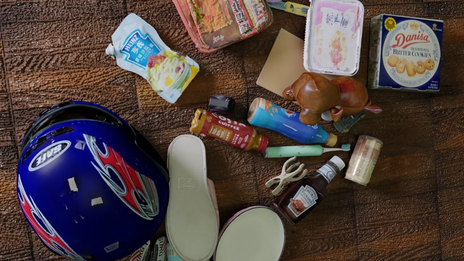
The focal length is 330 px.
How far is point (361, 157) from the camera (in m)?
0.790
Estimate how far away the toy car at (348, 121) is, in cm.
81.8
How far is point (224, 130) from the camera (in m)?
0.720
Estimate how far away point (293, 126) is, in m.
0.743
